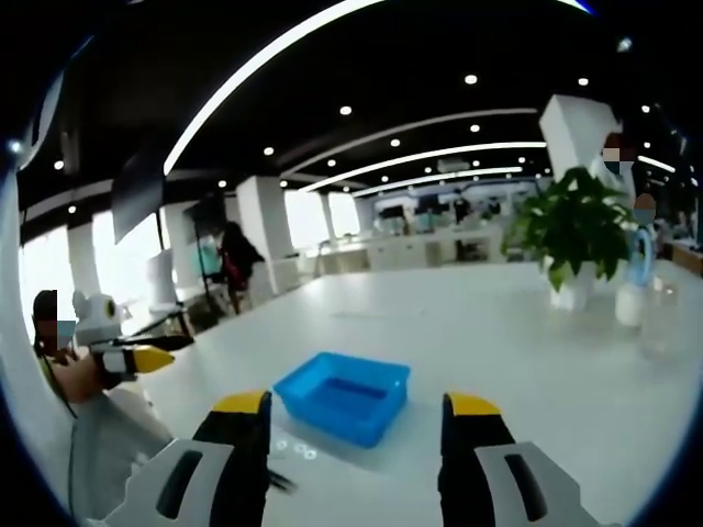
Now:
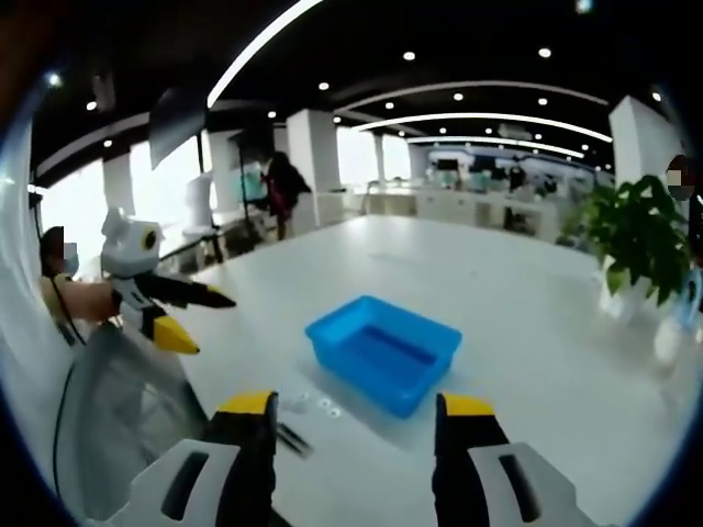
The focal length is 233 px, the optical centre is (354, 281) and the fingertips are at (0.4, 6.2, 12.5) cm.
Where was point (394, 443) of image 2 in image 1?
[367, 469]
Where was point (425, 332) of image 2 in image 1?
[378, 373]
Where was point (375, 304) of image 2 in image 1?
[332, 358]
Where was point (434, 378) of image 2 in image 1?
[394, 409]
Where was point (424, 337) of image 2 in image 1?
[377, 378]
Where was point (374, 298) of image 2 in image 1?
[330, 353]
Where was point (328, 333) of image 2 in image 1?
[295, 388]
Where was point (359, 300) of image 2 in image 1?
[317, 357]
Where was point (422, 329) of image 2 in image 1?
[376, 371]
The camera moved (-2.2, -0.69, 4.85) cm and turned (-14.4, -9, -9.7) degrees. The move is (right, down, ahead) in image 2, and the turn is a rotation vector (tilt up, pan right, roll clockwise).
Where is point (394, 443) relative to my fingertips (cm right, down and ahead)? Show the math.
Match in image 1: (367, 469)
Lens distortion: too large to triangulate
Depth ≈ 19.3 cm
Right of the camera ≈ 4.1 cm
Down from the camera ≈ 16.4 cm
Offset = (right, down, depth) - fingertips = (4.1, 16.4, 19.3) - (0.4, 6.2, 12.5) = (3.7, 10.2, 6.8) cm
Between the fingers? no
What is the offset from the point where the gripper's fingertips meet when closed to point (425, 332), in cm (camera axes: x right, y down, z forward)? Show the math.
Match in image 1: (378, 373)
Lens distortion: too large to triangulate
Depth ≈ 29.5 cm
Right of the camera ≈ 9.5 cm
Down from the camera ≈ 6.7 cm
Offset = (right, down, depth) - fingertips = (9.5, 6.7, 29.5) - (0.4, 6.2, 12.5) = (9.1, 0.5, 17.0) cm
Between the fingers? no
